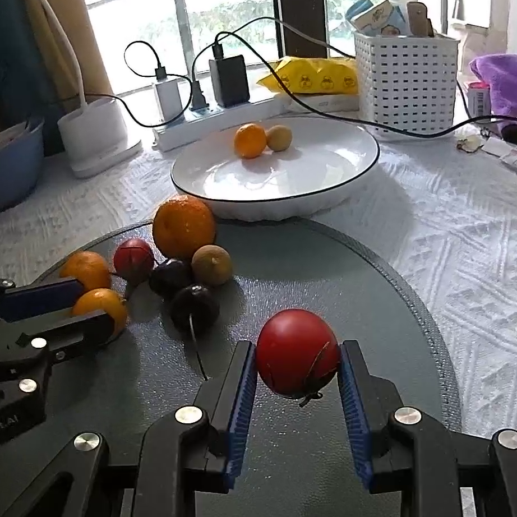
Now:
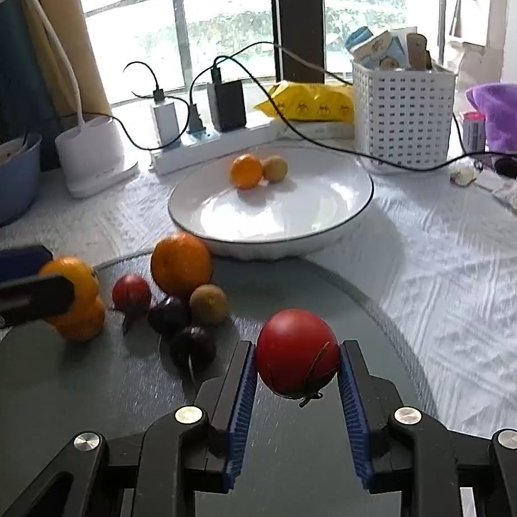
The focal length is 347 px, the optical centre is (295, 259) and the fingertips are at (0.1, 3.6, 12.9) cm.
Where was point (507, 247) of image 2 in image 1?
out of view
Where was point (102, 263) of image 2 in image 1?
[105, 235]
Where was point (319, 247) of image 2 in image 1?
[325, 207]
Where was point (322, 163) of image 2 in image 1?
[327, 131]
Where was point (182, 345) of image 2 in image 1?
[183, 304]
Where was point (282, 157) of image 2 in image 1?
[286, 126]
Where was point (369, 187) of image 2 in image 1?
[374, 149]
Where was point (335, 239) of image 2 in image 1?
[341, 200]
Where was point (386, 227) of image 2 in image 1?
[394, 190]
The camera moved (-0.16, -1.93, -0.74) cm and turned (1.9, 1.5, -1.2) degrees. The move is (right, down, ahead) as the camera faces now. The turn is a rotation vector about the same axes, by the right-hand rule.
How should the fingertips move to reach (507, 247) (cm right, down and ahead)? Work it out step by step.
Same point in image 1: out of view, so can't triangulate
Depth by eye ≈ 25.3 cm
Right of the camera ≈ 17.9 cm
Down from the camera ≈ -1.0 cm
Offset = (right, down, depth) - fingertips = (17.9, -1.0, 25.3) - (0.1, 3.6, 12.9) = (17.8, -4.6, 12.4) cm
Between the fingers? no
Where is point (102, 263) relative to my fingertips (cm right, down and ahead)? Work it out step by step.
Same point in image 1: (105, 235)
Lens distortion: too large to triangulate
Depth by eye ≈ 27.0 cm
Right of the camera ≈ -16.9 cm
Down from the camera ≈ 0.4 cm
Offset = (right, down, depth) - fingertips = (-16.9, 0.4, 27.0) - (0.1, 3.6, 12.9) = (-17.0, -3.2, 14.1) cm
Between the fingers? no
